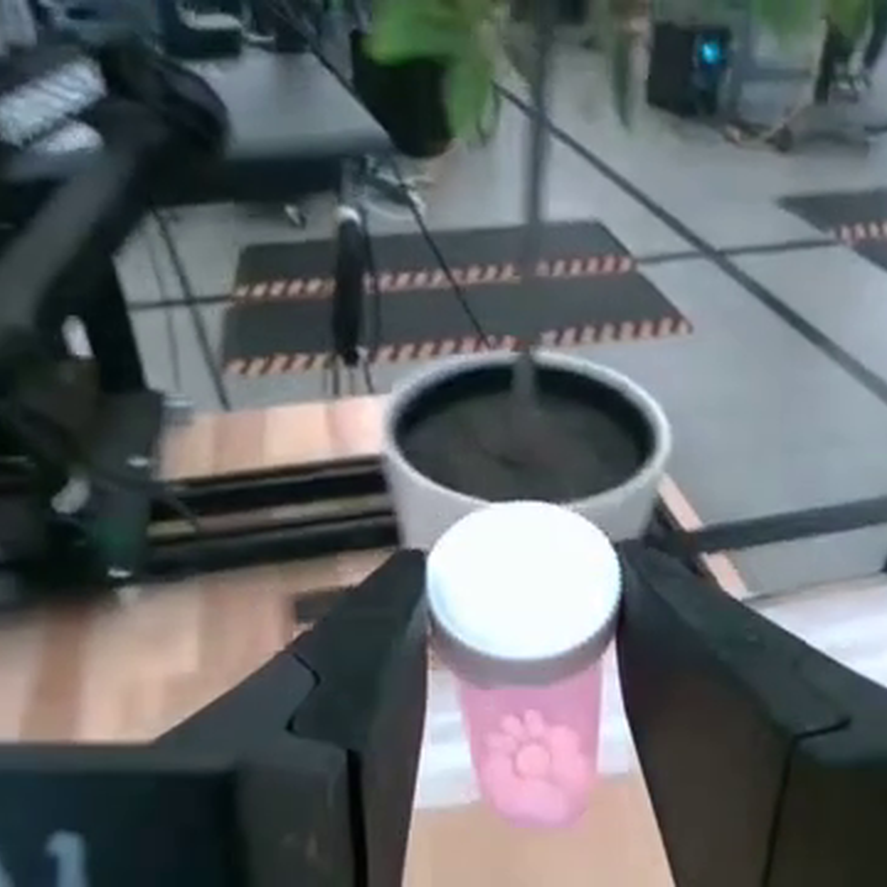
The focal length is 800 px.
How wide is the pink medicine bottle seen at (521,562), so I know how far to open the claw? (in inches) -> ~0.8 inches
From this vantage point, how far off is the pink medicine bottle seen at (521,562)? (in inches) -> ~4.5 inches
